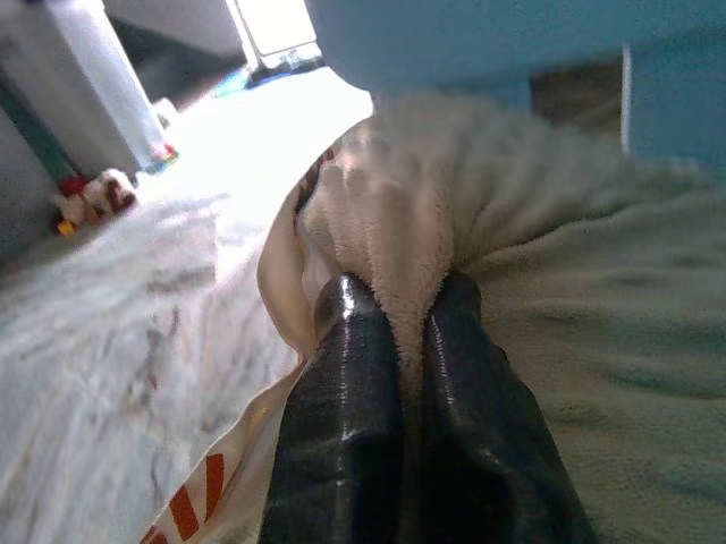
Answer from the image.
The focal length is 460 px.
camera depth of the surface at (114, 381) (cm): 85.8
camera depth of the surface at (317, 194) (cm): 11.7
camera depth of the surface at (609, 518) (cm): 7.2
camera depth of the surface at (674, 339) (cm): 9.2
camera depth of the surface at (500, 135) (cm): 17.3
camera depth of the surface at (683, 342) (cm): 9.0
the surface at (674, 339)–the surface at (317, 194) distance (cm): 8.4
depth to the surface at (61, 502) (cm): 69.4
